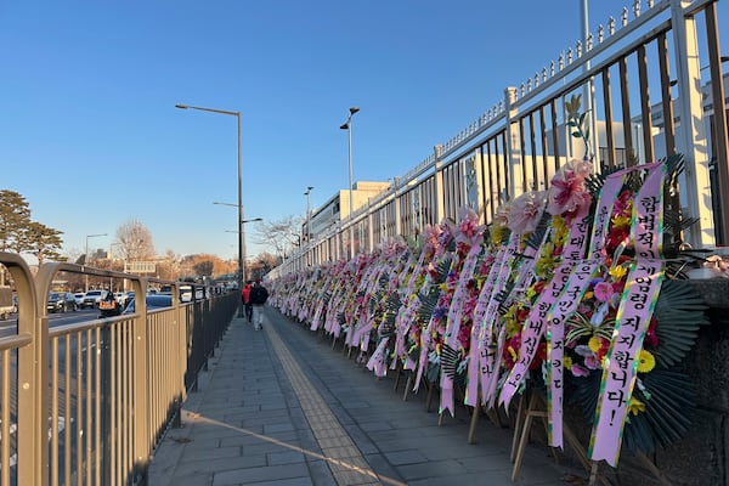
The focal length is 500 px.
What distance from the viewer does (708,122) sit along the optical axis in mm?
3102

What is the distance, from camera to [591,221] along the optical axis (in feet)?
9.86

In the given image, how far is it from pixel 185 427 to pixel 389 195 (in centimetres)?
561

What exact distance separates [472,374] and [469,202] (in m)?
2.84

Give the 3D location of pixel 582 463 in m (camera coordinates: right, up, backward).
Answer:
(1.39, -1.40, -3.16)

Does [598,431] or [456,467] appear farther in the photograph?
[456,467]

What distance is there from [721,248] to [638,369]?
35.9 inches

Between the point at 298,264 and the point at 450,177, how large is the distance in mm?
15589

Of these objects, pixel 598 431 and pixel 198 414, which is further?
pixel 198 414

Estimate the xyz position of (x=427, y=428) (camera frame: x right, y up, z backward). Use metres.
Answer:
(0.57, -1.69, -4.54)

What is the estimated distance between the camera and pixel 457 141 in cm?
622

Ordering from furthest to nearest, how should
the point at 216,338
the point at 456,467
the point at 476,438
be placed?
the point at 216,338, the point at 476,438, the point at 456,467

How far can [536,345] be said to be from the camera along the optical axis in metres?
2.87

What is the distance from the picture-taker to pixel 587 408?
102 inches

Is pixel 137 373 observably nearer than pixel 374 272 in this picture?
Yes

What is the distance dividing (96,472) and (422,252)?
4.12m

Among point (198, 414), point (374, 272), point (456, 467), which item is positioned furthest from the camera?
point (374, 272)

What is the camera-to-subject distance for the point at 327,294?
10508 millimetres

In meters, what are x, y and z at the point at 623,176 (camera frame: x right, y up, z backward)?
(1.49, 0.38, -2.84)

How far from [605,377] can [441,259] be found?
2749 mm

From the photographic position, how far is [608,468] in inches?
120

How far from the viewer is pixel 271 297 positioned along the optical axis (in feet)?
97.2

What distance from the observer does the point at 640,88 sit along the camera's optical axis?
3381 mm
